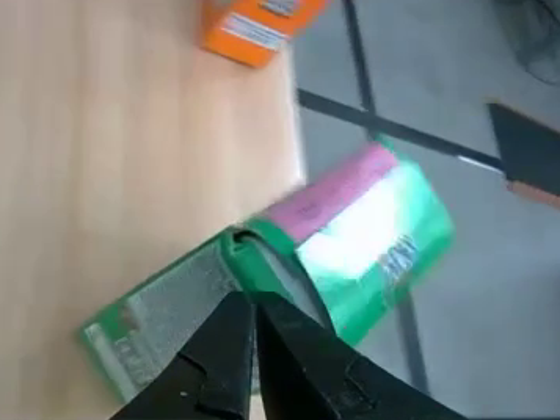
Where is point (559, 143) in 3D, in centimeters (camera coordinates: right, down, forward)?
(129.3, -30.8, 259.3)

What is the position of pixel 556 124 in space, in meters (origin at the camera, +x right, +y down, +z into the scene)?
(1.308, -0.405, 2.654)

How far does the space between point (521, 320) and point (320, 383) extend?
2.032 m

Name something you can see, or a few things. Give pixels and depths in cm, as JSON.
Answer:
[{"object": "green cereal box", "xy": [344, 251], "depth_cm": 12.1}]

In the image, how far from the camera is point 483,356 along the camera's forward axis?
1.693 meters

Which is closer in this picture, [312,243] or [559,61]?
[312,243]

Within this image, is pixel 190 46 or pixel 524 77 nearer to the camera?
pixel 190 46

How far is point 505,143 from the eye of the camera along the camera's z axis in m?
2.295

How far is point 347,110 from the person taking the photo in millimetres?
1791

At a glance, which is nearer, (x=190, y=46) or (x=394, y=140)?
(x=190, y=46)

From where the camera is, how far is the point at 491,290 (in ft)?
6.082

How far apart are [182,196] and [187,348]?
17.8 centimetres

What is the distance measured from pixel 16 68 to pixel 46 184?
2.26 inches

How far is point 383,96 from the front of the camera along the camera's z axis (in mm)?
1951

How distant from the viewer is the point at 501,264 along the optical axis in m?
1.945

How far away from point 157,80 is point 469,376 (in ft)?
5.254

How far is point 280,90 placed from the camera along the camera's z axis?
0.319m

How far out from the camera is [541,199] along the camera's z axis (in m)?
2.308
